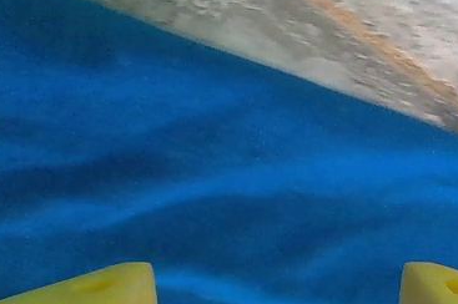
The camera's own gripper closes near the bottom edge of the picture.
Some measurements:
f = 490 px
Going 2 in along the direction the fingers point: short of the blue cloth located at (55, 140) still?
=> no
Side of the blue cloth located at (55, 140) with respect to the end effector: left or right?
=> left
